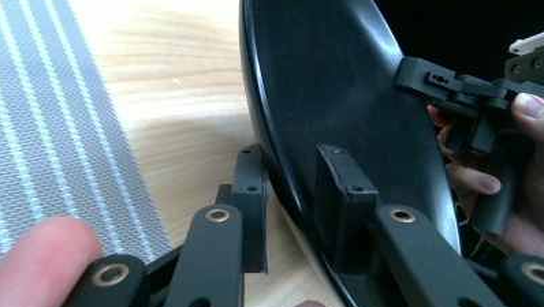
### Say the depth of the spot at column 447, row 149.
Around 10.1 in

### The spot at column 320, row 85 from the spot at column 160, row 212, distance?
Around 4.6 in

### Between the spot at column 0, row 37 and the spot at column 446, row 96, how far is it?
Around 11.2 in

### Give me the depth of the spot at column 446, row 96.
Around 9.0 in

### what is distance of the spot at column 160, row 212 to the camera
Around 6.6 in

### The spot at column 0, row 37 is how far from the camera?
Around 5.9 in

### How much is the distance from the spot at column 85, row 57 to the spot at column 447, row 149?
Around 11.1 in

